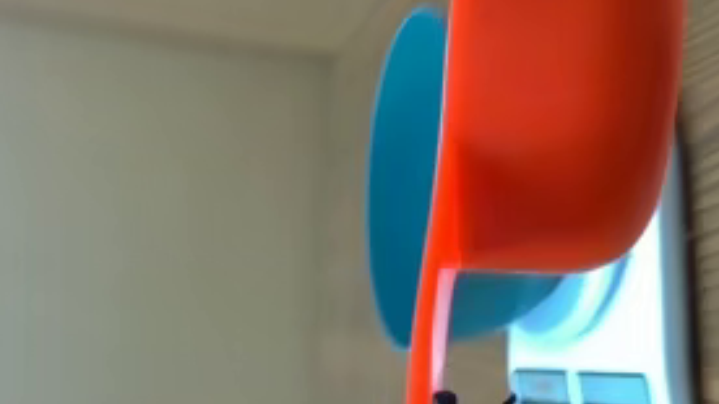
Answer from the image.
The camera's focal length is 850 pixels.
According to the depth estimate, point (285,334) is 116 cm from the camera.
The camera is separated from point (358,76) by 100 cm.
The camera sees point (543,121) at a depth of 10 cm.
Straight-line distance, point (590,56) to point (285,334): 108 cm.
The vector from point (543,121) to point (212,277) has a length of 105 cm.
